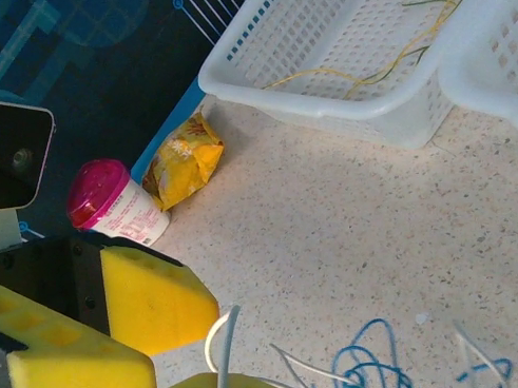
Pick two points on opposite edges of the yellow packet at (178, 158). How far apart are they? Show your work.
Actual span ≈ 8.0 cm
Edges: (164, 141), (202, 187)
Apparent span = √((202 − 164)² + (187 − 141)²) = 60 px
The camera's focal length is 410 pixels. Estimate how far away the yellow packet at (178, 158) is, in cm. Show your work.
Depth = focal length × actual span ÷ apparent span = 410 × 8.0 ÷ 60 = 54.7 cm
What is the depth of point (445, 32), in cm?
25.7
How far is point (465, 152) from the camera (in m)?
0.33
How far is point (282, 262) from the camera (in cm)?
39.9
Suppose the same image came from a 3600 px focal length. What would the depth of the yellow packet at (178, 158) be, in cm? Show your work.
Depth = focal length × actual span ÷ apparent span = 3600 × 8.0 ÷ 60 = 480.0 cm
